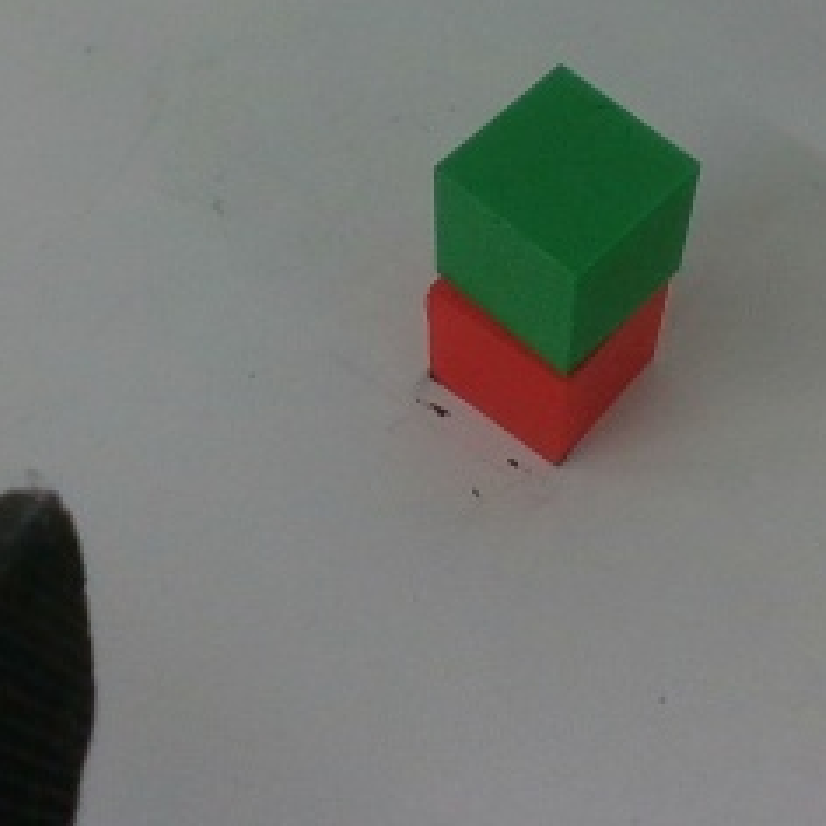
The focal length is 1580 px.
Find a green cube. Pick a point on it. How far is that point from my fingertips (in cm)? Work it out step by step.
Where the fingertips would meet: pixel (557, 630), depth ≈ 11.9 cm
Green cube: pixel (565, 190), depth ≈ 39.7 cm
Ahead = object depth - fingertip depth = 39.7 - 11.9 = 27.8 cm
Right of the fingertips ≈ 1.9 cm
Down from the fingertips ≈ -3.5 cm
Straight-line distance = √(ahead² + right² + down²) = √(27.8² + 1.9² + (-3.5)²) = 28.1 cm
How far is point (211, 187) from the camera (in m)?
0.526
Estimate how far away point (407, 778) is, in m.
0.414
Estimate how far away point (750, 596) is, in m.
0.449
